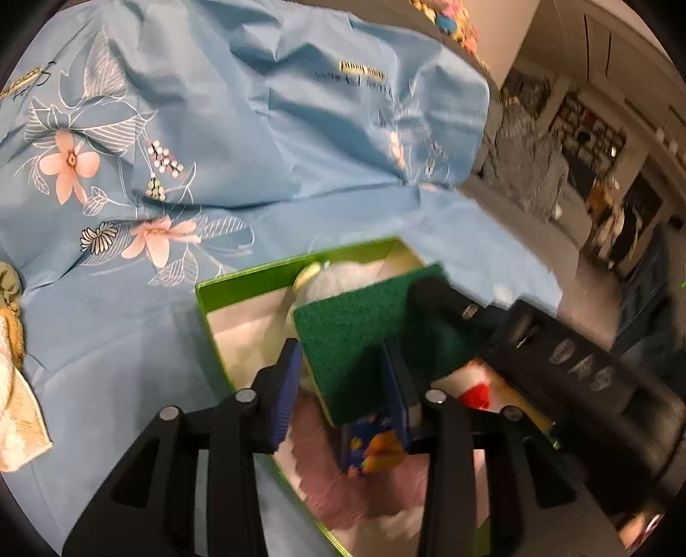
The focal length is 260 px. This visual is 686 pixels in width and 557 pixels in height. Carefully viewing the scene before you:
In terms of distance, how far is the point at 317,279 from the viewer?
0.604 ft

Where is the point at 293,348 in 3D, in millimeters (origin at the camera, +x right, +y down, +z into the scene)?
(-22, 29, 112)

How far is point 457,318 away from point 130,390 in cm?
23.8

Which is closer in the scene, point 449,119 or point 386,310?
point 386,310

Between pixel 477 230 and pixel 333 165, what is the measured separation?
1.036ft

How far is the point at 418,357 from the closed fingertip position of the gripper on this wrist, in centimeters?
4.1

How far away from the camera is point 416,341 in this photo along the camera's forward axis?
13.6 centimetres

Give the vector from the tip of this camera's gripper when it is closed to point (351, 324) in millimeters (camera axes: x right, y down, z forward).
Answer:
(5, -13, 0)

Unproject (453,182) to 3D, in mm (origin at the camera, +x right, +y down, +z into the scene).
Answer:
(271, -243, 577)

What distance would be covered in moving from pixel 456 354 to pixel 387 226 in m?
0.297

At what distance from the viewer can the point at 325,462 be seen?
0.159 metres

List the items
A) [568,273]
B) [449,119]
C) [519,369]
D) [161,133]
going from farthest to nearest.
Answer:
[568,273], [449,119], [161,133], [519,369]

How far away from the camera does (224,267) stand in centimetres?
24.3

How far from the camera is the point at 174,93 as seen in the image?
0.172 meters

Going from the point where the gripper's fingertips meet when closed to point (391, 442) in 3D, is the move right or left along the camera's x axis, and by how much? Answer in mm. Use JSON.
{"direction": "right", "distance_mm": 32}

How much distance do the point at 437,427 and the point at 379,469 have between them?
0.412 ft

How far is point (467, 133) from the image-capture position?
1.442 ft

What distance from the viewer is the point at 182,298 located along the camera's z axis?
21.1cm

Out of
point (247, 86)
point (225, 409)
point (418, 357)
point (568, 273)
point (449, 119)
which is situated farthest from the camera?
point (568, 273)

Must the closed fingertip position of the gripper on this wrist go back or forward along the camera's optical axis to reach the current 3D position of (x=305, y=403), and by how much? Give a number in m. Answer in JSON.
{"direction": "forward", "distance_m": 0.057}

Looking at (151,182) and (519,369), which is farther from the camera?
(151,182)

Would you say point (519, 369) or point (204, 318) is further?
point (204, 318)

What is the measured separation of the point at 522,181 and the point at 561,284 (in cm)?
51.0

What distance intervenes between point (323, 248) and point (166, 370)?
0.739ft

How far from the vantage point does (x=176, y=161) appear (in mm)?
227

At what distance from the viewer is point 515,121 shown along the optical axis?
0.808 metres

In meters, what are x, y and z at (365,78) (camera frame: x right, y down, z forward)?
(0.032, -0.295, 0.298)
